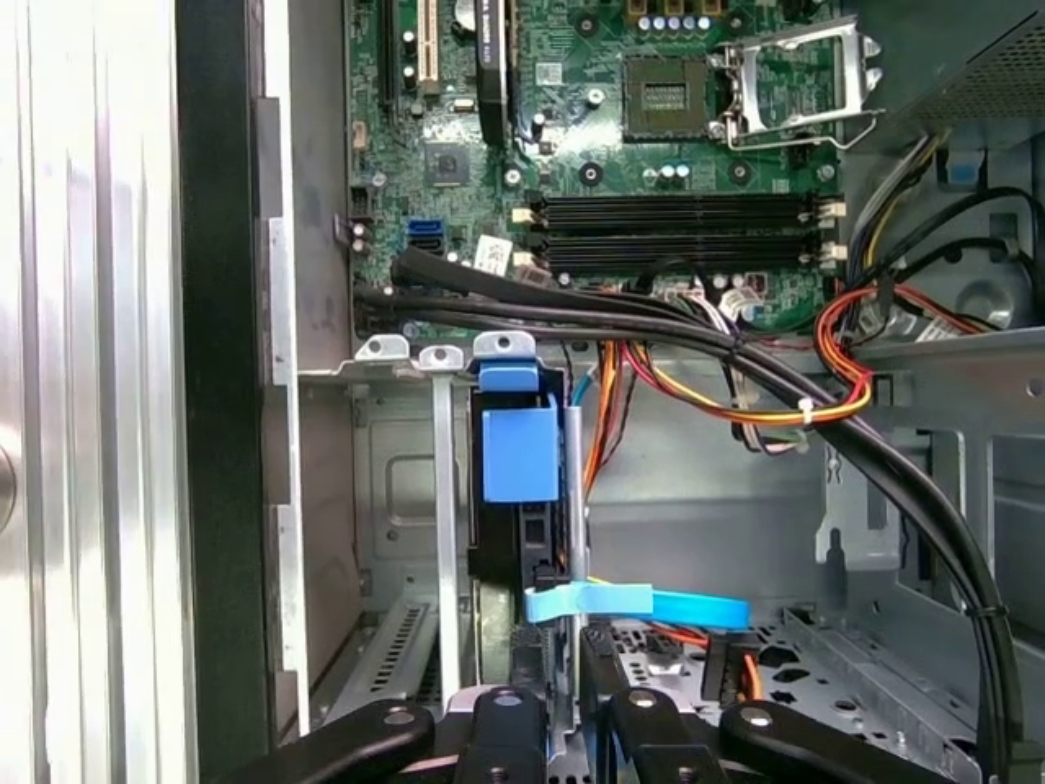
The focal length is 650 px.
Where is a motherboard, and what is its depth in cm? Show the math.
Pixel: (655, 131)
Edge pixels: (350, 165), (838, 165)
Apparent size = 838 - 350 = 488 px
True size ≈ 24.5 cm
Distance = focal length × true size / apparent size = 650 × 24.5 / 488 = 32.6 cm
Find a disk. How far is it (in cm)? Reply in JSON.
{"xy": [546, 539], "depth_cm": 18.7}
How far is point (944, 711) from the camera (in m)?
0.239
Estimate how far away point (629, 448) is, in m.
0.341
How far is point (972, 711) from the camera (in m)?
0.235
